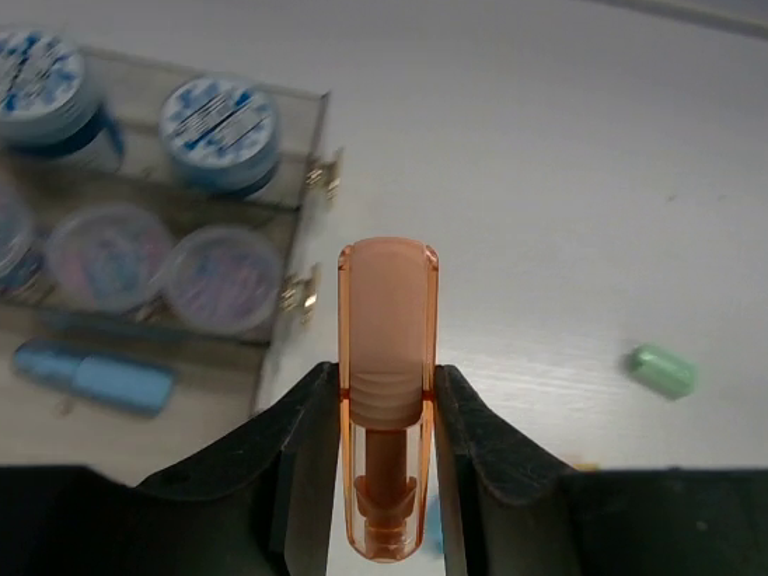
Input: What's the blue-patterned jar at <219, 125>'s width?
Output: The blue-patterned jar at <219, 125>: about 6 cm.
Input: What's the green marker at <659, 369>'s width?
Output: The green marker at <659, 369>: about 3 cm.
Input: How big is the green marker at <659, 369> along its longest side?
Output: Maybe 5 cm.
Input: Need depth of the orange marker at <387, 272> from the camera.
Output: The orange marker at <387, 272> sits about 14 cm away.
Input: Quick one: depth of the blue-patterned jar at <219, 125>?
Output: That's 30 cm.
